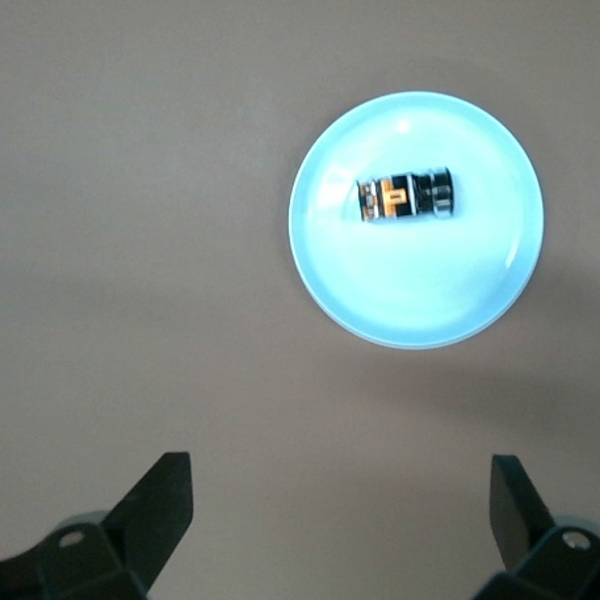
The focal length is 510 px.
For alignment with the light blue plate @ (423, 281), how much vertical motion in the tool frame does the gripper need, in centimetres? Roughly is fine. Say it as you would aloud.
five centimetres up
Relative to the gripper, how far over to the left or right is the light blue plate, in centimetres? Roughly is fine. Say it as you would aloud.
five centimetres right
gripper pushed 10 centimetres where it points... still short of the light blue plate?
yep
